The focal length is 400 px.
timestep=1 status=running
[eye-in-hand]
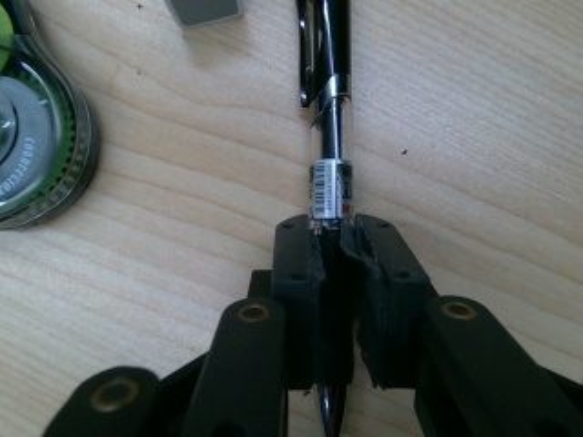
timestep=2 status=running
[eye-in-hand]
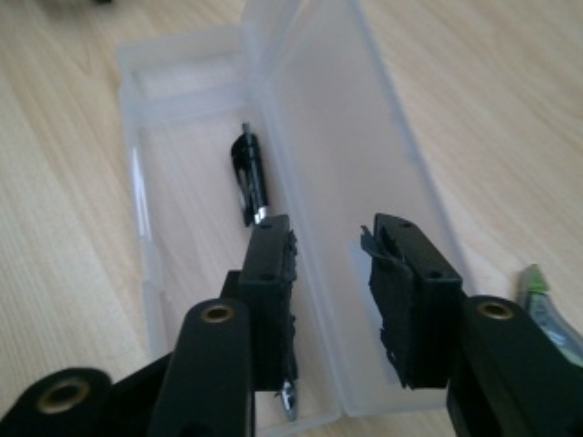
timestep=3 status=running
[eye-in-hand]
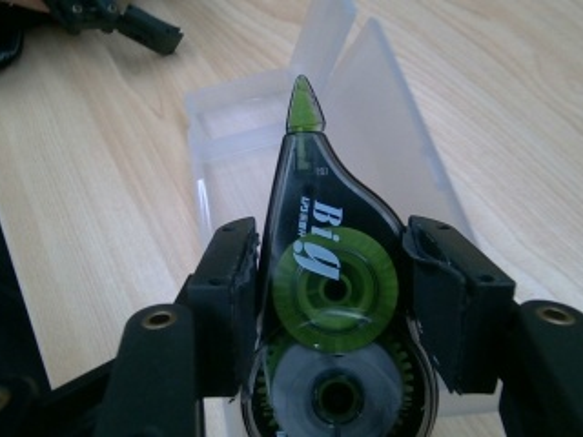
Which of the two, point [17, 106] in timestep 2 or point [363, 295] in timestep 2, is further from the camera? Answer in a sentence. Of point [17, 106] in timestep 2 and point [363, 295] in timestep 2, the more remote from the camera is point [17, 106] in timestep 2.
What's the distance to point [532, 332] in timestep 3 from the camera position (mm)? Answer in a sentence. The estimated depth of point [532, 332] in timestep 3 from the camera is 61 millimetres.
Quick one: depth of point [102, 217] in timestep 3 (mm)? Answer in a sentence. The distance from the camera to point [102, 217] in timestep 3 is 248 millimetres.
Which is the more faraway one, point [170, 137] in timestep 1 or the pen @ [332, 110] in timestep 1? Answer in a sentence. Between the pen @ [332, 110] in timestep 1 and point [170, 137] in timestep 1, the one that lies farther from the camera is point [170, 137] in timestep 1.
